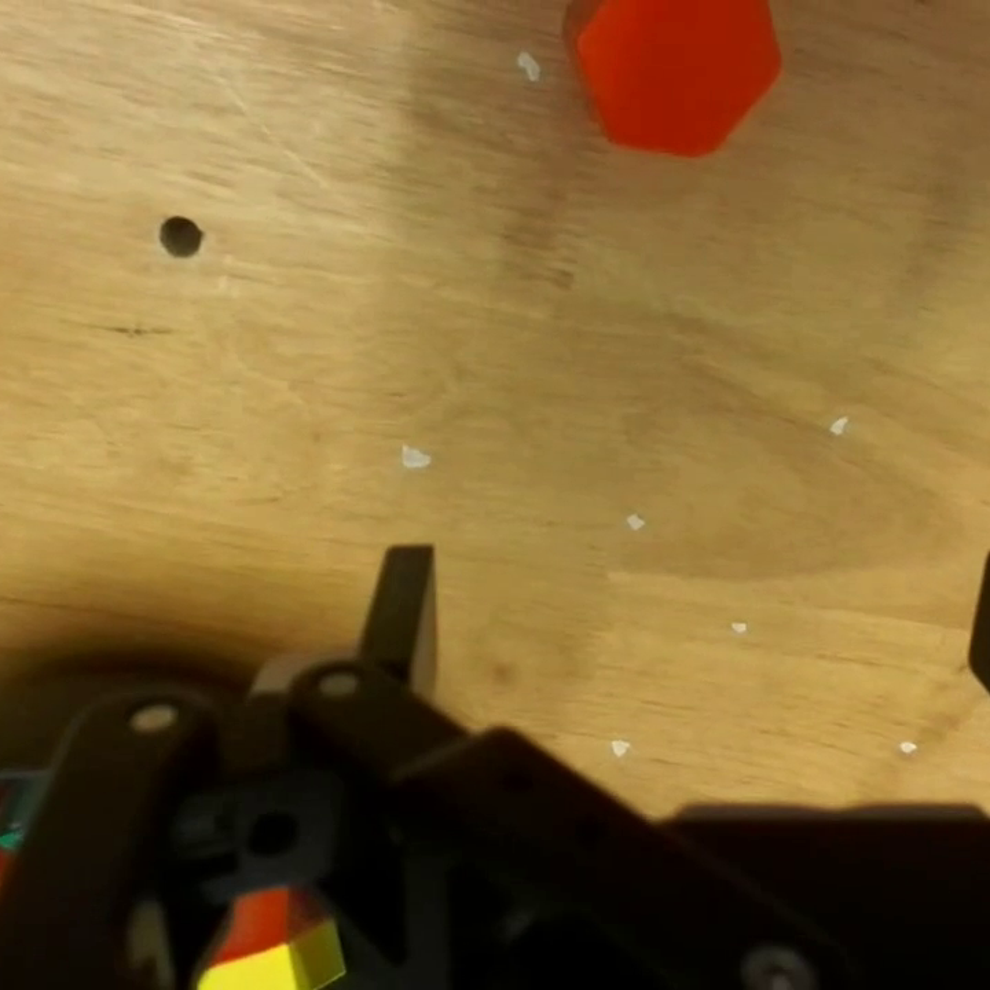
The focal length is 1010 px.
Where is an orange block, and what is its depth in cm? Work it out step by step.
Pixel: (674, 57)
Opposite edges: (582, 78), (776, 78)
Span in the image = 776 - 582 = 194 px
True span ~ 3.7 cm
Distance = focal length * true span / span in the image = 1010 * 3.7 / 194 = 19.3 cm
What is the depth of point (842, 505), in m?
0.28
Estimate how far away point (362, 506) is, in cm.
26.9
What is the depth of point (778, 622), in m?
0.30
